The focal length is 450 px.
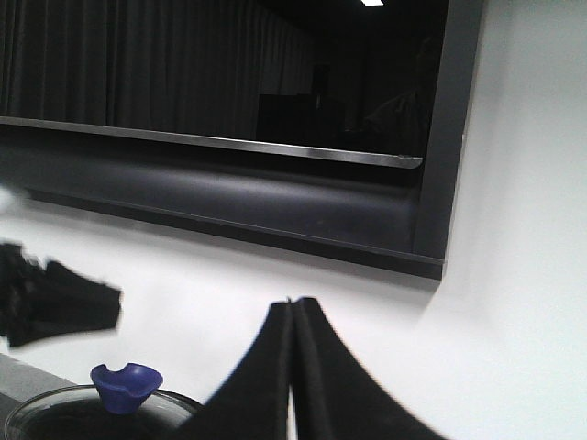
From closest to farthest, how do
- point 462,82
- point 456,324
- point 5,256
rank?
point 5,256, point 462,82, point 456,324

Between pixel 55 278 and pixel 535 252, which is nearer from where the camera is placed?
pixel 55 278

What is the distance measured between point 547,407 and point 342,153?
0.364 metres

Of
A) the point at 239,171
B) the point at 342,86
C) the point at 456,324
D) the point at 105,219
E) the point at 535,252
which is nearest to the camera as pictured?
the point at 535,252

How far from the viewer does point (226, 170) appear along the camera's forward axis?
2.106 ft

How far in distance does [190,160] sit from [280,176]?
0.150 meters

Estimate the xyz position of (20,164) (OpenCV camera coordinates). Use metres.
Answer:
(-0.498, -0.082, 0.817)

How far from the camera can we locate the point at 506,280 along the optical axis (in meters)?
0.521

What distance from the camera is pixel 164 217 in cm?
64.7

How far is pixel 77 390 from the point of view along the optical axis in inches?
17.54

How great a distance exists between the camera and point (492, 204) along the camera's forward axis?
0.529 metres

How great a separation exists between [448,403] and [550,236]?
23.0cm

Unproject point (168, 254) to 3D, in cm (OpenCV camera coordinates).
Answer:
(-20.7, 7.1, 72.4)

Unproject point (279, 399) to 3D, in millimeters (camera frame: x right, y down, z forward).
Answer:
(-3, 28, 68)

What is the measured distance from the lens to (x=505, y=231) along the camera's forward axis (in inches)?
20.58

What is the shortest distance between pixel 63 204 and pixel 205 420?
0.771 metres

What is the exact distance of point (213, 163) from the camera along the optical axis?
2.135 ft

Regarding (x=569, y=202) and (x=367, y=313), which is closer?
(x=569, y=202)

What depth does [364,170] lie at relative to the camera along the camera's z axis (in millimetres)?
560

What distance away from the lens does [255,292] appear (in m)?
0.657

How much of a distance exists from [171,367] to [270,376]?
0.701m

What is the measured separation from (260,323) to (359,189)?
0.248m
